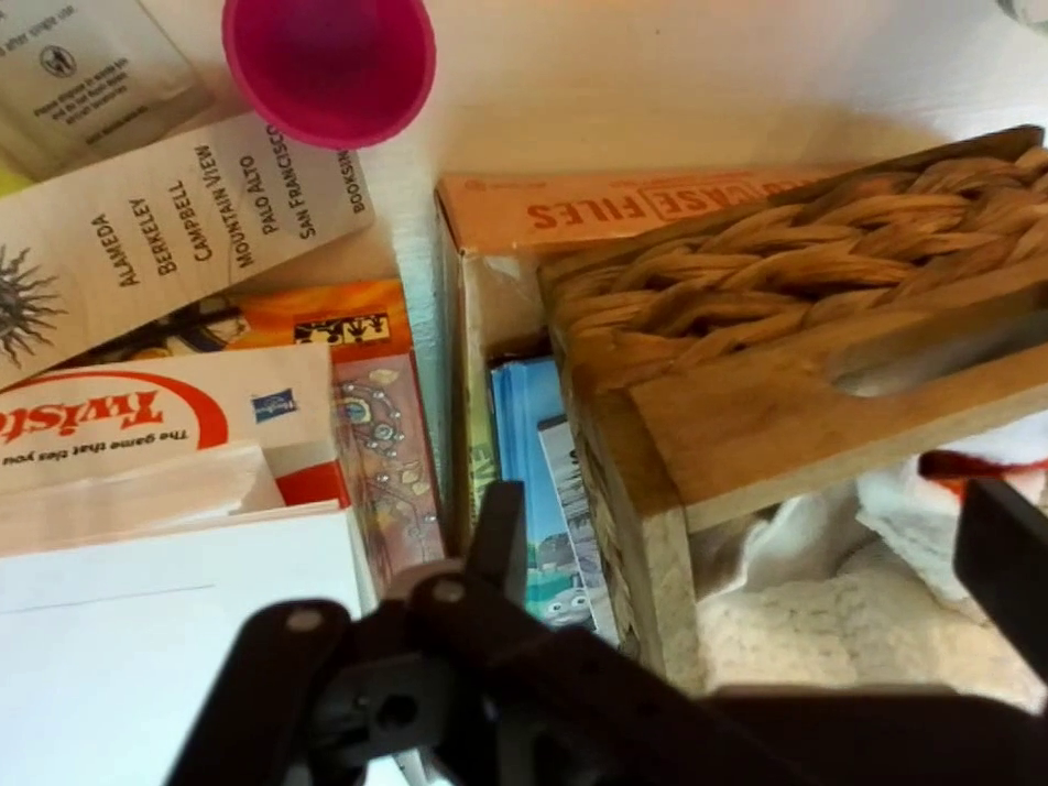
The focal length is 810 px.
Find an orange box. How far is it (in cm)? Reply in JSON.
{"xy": [633, 205], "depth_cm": 29.0}
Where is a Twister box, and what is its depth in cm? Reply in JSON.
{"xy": [107, 414], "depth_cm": 23.4}
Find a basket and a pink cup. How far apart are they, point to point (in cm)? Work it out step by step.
Basket: at (766, 430), depth ≈ 18.7 cm
Pink cup: at (327, 67), depth ≈ 26.2 cm
Difference in the image plane ≈ 17.1 cm
Depth difference = 26.2 - 18.7 = 7.5 cm
Straight-line distance = √(difference in the image plane² + depth difference²) = √(17.1² + 7.5²) = 18.7 cm
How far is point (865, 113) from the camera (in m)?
0.330
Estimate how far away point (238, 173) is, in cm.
26.0
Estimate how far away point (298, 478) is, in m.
0.235
